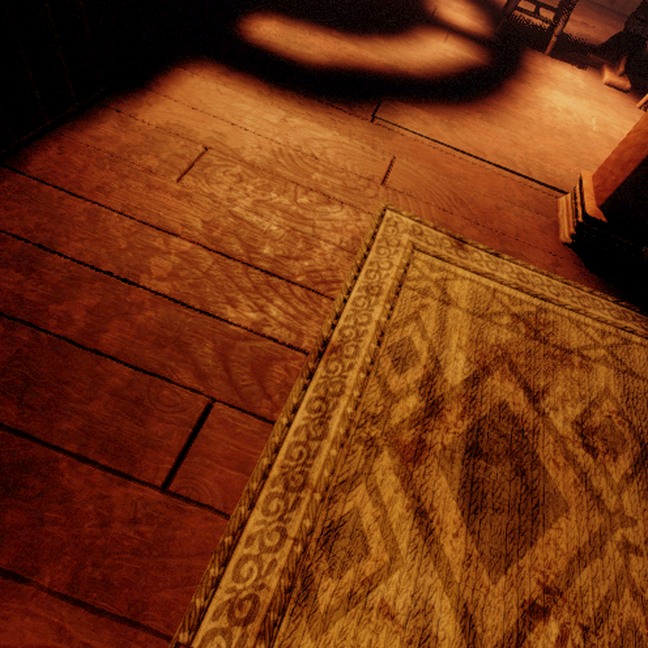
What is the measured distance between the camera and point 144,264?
1425mm

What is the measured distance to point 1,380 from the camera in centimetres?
116

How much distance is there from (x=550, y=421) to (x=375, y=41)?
2701mm

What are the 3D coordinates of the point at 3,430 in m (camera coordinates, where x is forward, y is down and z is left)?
(1.10, 0.25, 0.77)

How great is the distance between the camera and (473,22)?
3.34 metres

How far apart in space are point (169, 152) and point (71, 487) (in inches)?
50.6

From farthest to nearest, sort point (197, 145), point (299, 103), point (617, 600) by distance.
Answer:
point (299, 103) → point (197, 145) → point (617, 600)

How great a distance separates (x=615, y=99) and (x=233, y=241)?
343 centimetres

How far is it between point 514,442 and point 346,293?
725 mm

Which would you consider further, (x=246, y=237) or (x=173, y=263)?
(x=246, y=237)

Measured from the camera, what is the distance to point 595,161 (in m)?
2.43

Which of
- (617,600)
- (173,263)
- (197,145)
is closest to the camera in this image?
(617,600)

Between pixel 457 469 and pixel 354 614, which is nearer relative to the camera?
pixel 354 614

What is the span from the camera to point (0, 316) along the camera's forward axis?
1.25m

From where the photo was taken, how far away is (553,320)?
1.59 metres

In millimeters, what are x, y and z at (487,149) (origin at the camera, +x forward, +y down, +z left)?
(2217, -989, -929)

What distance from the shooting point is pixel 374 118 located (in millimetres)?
2189

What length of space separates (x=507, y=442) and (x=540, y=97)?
2.70 m

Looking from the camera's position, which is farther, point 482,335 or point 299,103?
point 299,103

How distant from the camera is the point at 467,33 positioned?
3.17 metres

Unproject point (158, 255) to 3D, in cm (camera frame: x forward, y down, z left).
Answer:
(145, -24, 56)

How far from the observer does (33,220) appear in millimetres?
1439

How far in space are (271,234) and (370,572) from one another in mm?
1130
